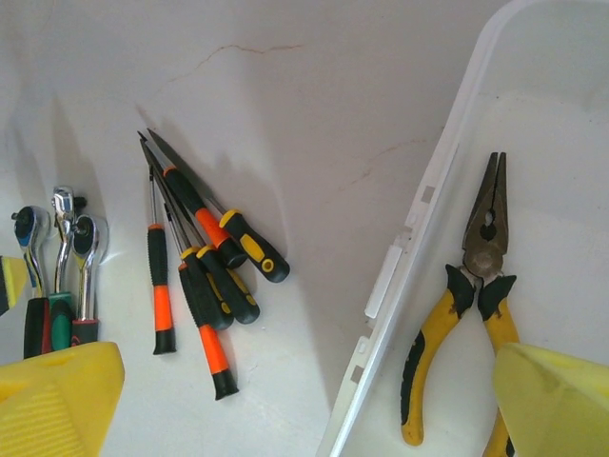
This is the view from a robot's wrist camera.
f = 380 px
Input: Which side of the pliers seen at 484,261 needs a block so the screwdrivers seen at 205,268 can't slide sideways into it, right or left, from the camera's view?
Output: Left
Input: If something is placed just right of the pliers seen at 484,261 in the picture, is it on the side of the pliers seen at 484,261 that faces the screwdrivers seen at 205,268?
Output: No
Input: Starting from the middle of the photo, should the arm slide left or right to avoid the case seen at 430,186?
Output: Left
